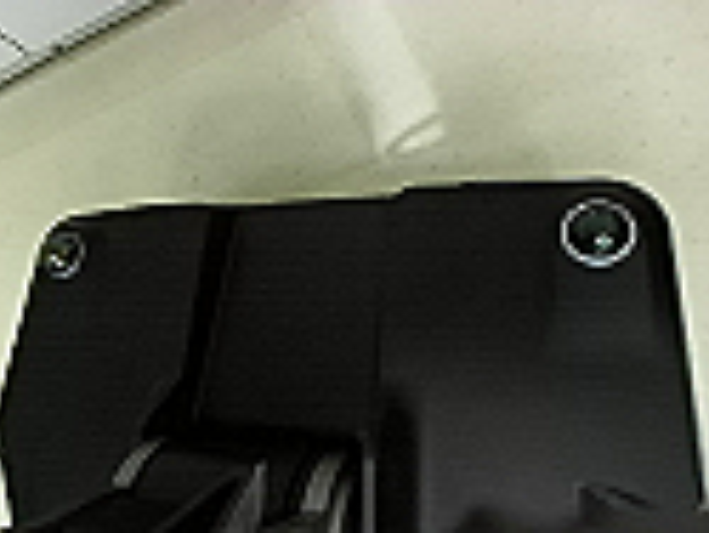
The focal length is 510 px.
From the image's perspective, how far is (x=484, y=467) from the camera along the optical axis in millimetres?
391

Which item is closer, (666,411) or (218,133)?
(666,411)

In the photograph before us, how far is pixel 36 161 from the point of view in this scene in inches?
38.47

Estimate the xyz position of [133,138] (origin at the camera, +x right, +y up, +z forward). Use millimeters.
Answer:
(-404, 234, 924)

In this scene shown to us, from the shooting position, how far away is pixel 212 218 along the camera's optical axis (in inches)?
21.01

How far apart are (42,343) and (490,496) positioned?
47.1 centimetres

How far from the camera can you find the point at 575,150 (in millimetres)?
718

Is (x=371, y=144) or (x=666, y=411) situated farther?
(x=371, y=144)

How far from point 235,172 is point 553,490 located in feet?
2.180

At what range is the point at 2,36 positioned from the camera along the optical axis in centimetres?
85.7

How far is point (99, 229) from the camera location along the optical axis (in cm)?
56.1

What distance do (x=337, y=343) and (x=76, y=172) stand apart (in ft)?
2.391

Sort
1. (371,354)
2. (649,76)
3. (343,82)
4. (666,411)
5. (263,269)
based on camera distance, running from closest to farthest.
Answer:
(666,411) → (371,354) → (263,269) → (649,76) → (343,82)

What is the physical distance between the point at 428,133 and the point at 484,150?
0.292 feet

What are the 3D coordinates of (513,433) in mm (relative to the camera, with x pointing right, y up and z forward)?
(121, -128, 396)

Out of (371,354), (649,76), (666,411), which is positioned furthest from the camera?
(649,76)

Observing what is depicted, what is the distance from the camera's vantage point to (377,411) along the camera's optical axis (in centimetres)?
41.8

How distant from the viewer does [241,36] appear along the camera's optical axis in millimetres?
904

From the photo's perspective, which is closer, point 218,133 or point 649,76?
point 649,76

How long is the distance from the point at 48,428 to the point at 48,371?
5.8cm

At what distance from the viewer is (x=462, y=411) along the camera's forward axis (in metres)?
0.406

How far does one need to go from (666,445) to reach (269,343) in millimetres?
335

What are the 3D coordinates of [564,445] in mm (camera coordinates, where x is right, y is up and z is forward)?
(157, -134, 388)
